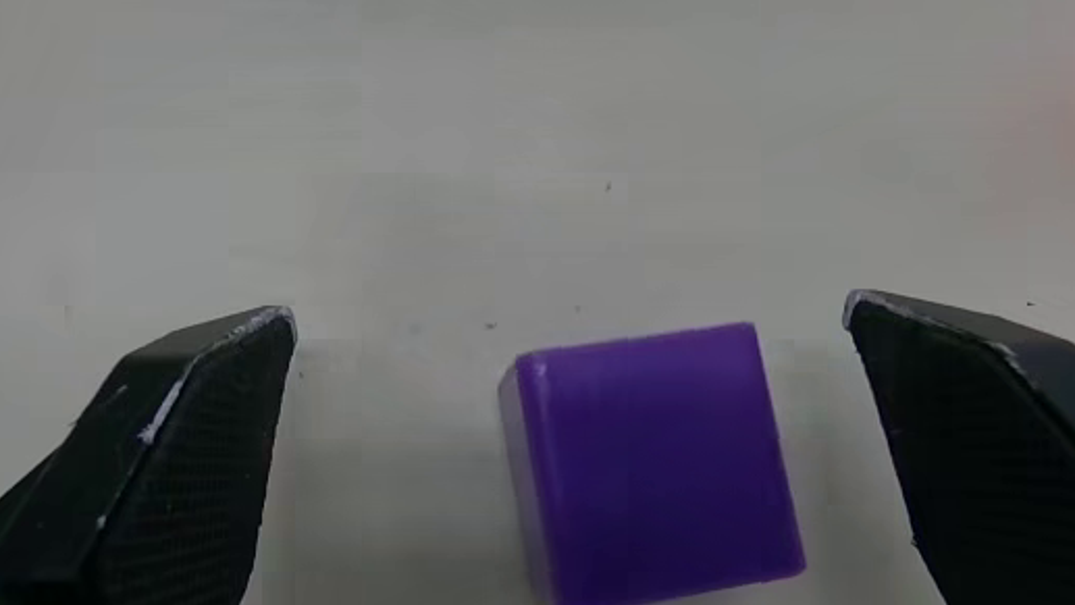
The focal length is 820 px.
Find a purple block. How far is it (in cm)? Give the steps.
Pixel: (645, 450)
Endpoints: (626, 341), (672, 595)
Size in the image = sqrt((672 - 626)^2 + (595 - 341)^2) = 258 px
Real size: about 2.7 cm
Depth = focal length * real size / size in the image = 820 * 2.7 / 258 = 8.6 cm
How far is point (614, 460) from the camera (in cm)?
8.6
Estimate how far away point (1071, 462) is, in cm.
6.3
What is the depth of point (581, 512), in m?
0.084
